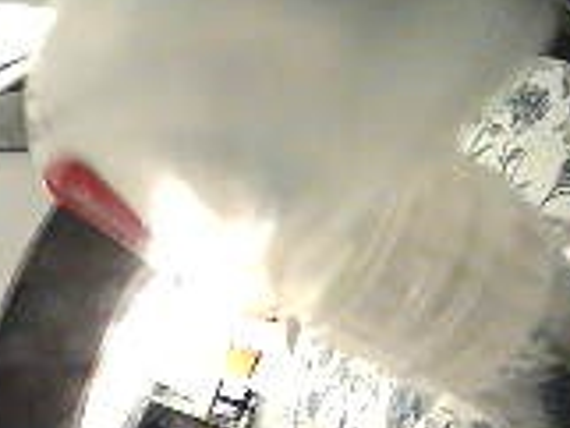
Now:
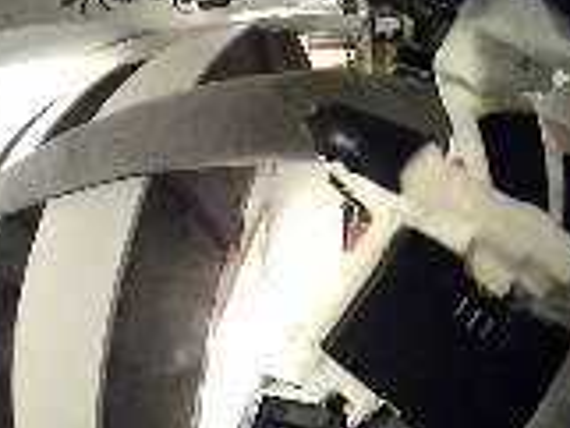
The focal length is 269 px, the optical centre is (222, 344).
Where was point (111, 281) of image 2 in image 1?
[17, 257]
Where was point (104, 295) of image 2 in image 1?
[7, 269]
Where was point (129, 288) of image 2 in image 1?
[33, 268]
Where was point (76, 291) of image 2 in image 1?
out of view
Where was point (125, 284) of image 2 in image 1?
[30, 264]
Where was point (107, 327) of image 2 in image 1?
[3, 301]
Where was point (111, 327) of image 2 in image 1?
[7, 302]
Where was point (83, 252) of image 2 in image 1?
out of view
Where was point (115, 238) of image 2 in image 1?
[34, 212]
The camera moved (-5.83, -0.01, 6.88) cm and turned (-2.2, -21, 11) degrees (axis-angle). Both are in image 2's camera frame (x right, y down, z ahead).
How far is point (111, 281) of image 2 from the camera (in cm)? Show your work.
Same point in image 1: (17, 257)
Lens distortion: too large to triangulate
Depth by eye ≈ 172.9 cm
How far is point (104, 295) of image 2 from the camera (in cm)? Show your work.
Same point in image 1: (7, 269)
Lens distortion: too large to triangulate
Depth by eye ≈ 174.4 cm
